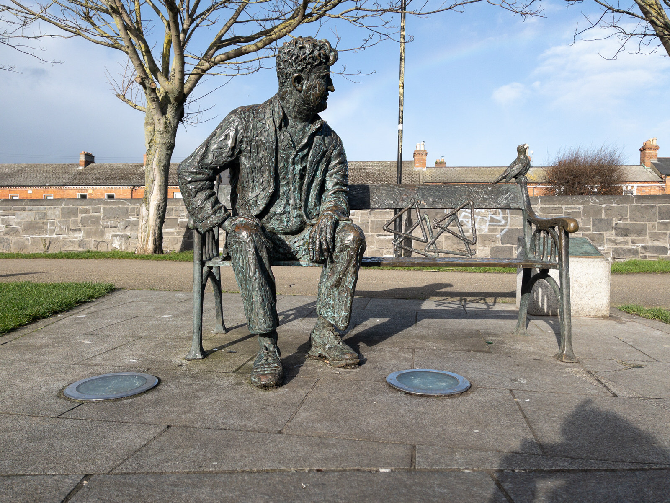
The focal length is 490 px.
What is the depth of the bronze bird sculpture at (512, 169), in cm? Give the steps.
Opposite edges: (525, 143), (498, 182)
Physical size ≈ 37.8 cm
Size in pixels = √((525 - 498)² + (182 - 143)²) = 47 px
Distance = focal length · physical size / size in pixels = 490 · 37.8 / 47 = 394.1 cm
